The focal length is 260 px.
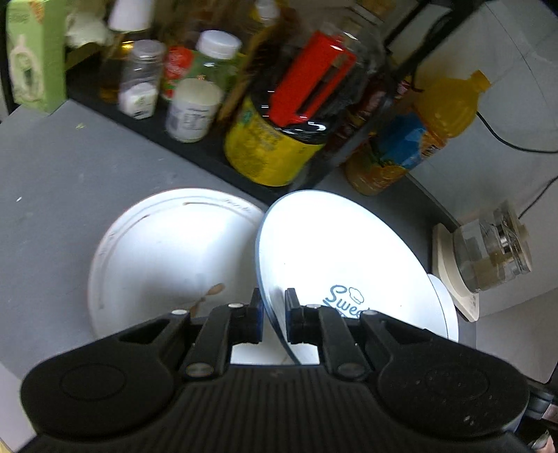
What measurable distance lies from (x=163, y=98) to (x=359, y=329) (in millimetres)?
336

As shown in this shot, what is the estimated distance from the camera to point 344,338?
2.98 inches

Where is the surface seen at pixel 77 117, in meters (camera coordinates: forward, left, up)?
(0.234, 0.255, 0.144)

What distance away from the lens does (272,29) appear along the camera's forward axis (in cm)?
20.2

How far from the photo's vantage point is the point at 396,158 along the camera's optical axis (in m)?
0.350

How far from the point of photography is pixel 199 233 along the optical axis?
0.249m

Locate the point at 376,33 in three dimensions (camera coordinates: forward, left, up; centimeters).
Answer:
(16.6, -8.7, 17.3)

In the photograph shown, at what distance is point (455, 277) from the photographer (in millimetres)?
419

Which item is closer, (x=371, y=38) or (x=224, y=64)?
(x=371, y=38)

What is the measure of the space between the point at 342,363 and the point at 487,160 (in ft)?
1.747

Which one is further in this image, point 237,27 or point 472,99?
point 472,99

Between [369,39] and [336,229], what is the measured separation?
174 mm

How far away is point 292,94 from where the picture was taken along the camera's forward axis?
0.200 meters

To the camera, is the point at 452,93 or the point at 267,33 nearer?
the point at 267,33

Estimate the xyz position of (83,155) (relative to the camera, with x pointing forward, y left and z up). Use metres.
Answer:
(0.226, 0.219, 0.086)

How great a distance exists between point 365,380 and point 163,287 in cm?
20.3

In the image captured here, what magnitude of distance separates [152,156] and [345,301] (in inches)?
10.12

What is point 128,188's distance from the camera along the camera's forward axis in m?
0.241

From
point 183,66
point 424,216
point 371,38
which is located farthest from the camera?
point 424,216

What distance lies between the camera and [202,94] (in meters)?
0.244

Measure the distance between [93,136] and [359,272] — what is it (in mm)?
332

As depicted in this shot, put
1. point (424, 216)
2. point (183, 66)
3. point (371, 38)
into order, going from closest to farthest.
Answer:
point (371, 38) → point (183, 66) → point (424, 216)

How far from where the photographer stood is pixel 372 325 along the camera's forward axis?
84 millimetres
